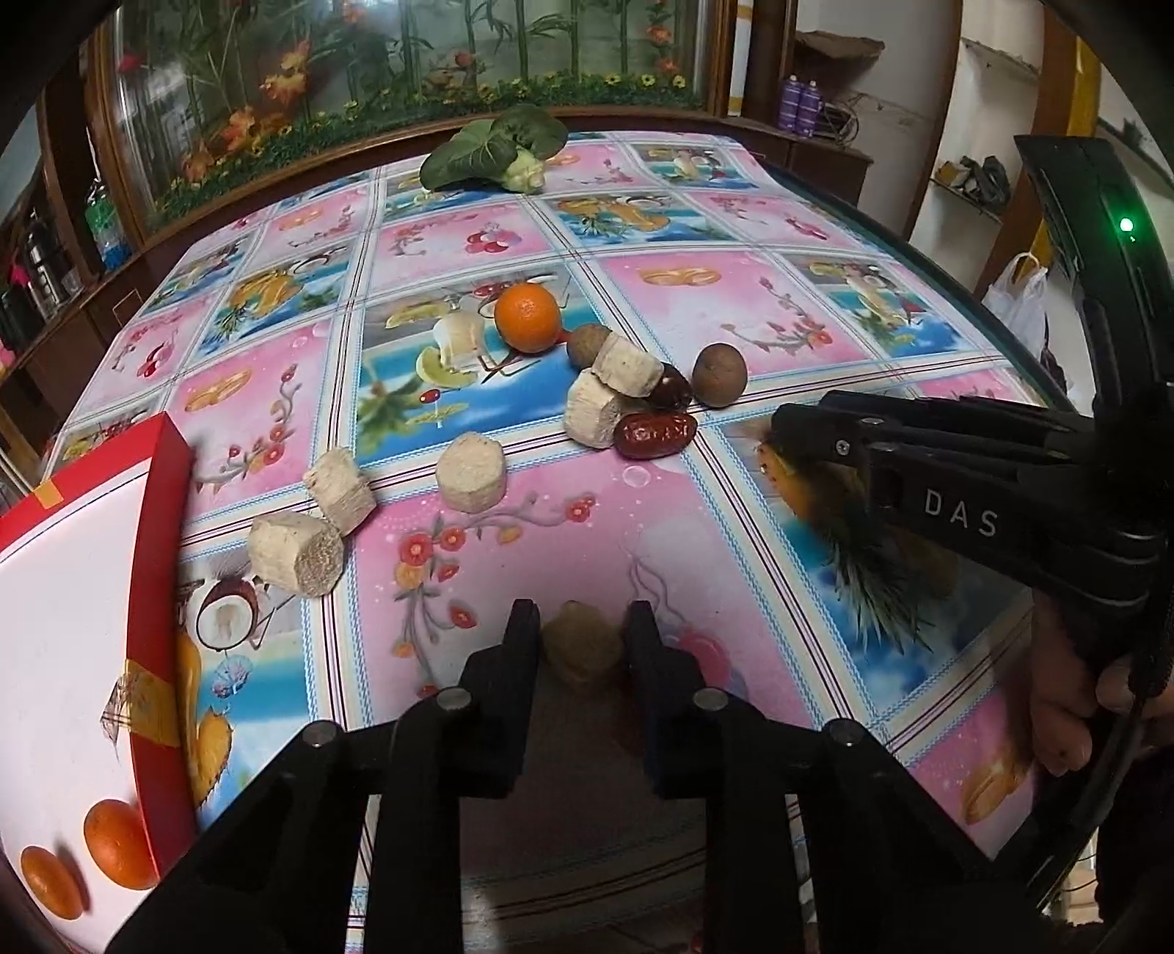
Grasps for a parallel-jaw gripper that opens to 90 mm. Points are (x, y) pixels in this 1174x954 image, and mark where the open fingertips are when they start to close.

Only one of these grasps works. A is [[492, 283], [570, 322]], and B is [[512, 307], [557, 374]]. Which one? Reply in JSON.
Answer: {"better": "B", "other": "slips"}

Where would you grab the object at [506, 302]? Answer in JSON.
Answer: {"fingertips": [[473, 343], [586, 332]]}

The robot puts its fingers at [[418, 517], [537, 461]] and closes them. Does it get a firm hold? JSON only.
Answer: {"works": true}

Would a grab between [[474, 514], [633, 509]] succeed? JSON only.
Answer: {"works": false, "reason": "finger_hits_object"}

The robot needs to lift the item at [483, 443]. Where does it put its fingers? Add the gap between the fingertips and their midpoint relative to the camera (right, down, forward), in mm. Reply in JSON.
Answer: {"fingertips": [[411, 498], [537, 460]], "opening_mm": 46, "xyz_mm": [-38, -6, 155]}

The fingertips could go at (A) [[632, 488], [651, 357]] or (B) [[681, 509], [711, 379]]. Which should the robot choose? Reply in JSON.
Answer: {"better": "A", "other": "slips"}

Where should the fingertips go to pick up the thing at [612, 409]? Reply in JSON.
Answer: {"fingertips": [[575, 363], [702, 486]]}

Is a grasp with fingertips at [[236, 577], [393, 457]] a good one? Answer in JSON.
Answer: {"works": true}

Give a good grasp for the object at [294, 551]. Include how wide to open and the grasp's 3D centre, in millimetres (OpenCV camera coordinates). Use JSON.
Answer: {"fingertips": [[285, 511], [371, 564]], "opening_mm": 48, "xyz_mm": [-89, 13, 137]}

